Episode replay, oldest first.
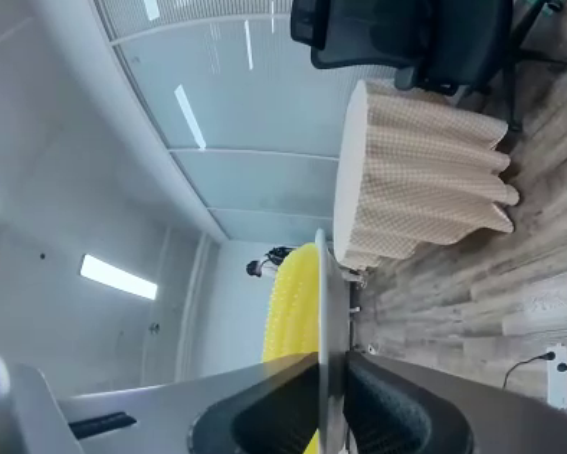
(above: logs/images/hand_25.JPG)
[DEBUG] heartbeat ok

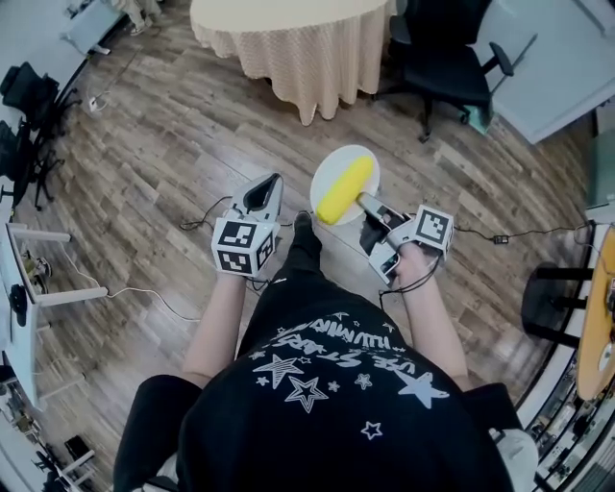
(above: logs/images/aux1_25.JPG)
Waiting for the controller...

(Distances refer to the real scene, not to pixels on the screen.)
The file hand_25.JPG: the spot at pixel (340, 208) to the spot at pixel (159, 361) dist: 3.46 m
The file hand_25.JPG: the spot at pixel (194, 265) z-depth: 3.55 m
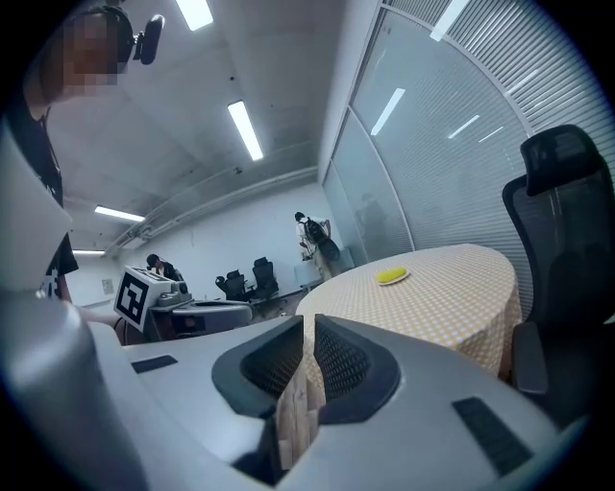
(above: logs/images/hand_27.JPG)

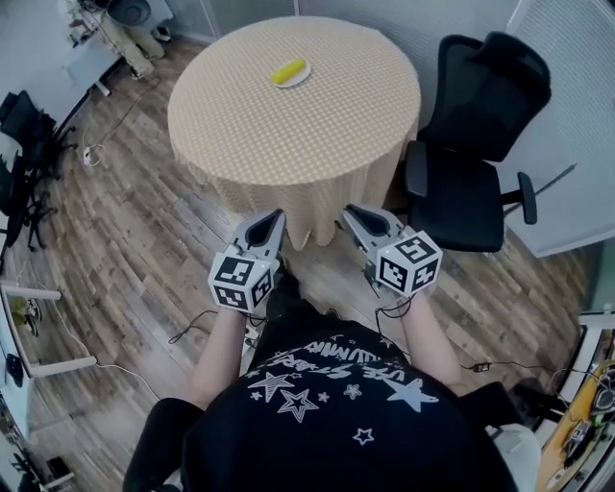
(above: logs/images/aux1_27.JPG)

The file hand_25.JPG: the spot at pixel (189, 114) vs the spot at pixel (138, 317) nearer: the spot at pixel (189, 114)
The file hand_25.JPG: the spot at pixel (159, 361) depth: 2.85 m
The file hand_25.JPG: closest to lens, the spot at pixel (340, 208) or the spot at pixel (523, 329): the spot at pixel (523, 329)
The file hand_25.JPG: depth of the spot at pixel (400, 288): 1.77 m
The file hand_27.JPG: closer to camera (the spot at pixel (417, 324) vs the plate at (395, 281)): the spot at pixel (417, 324)
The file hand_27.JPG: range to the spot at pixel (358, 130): 1.30 m
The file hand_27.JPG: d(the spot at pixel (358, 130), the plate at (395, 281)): 1.59 m
